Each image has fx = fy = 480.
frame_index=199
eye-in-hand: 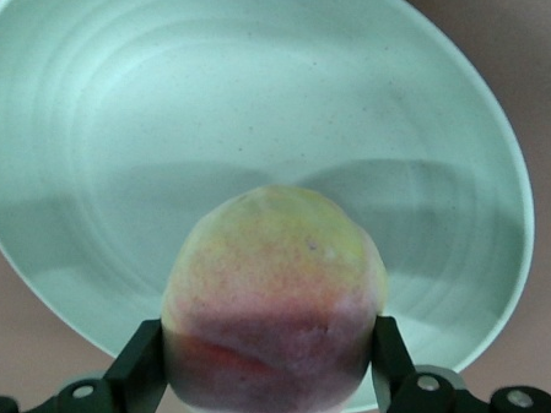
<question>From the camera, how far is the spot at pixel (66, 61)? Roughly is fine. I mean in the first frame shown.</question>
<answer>18 cm</answer>
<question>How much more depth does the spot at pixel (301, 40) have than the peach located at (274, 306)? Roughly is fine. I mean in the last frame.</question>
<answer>3 cm</answer>
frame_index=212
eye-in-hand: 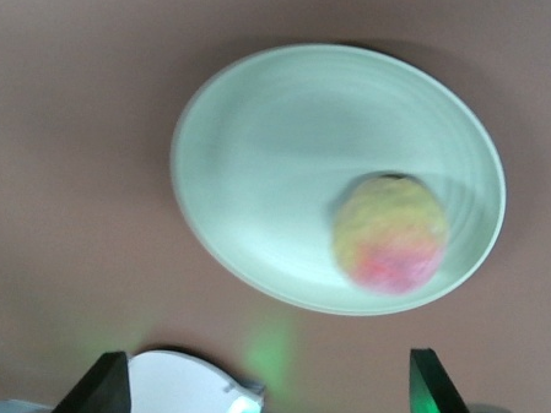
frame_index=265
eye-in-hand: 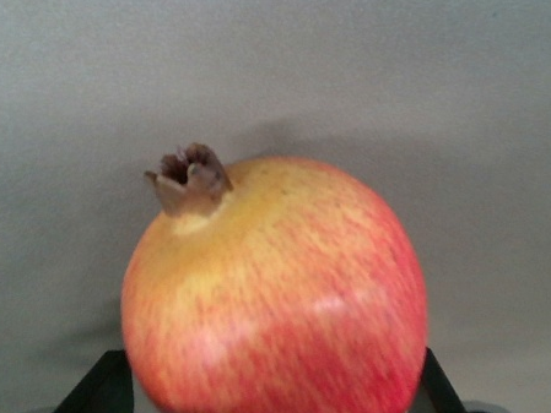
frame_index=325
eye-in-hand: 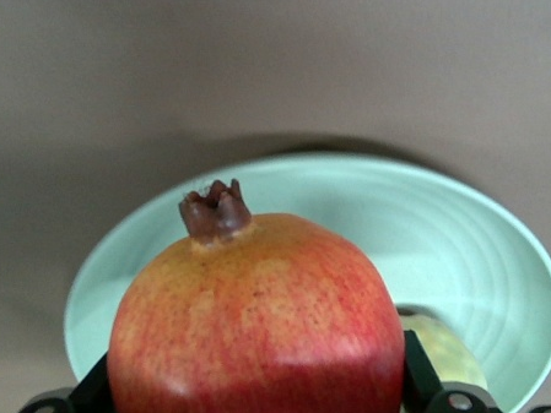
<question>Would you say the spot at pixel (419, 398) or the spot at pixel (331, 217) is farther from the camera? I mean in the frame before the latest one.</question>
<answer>The spot at pixel (419, 398)</answer>
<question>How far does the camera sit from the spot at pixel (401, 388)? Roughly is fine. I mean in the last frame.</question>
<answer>13 cm</answer>
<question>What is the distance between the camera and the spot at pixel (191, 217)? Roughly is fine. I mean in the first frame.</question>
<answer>21 cm</answer>
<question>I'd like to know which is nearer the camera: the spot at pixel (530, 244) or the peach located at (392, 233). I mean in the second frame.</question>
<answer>The peach located at (392, 233)</answer>
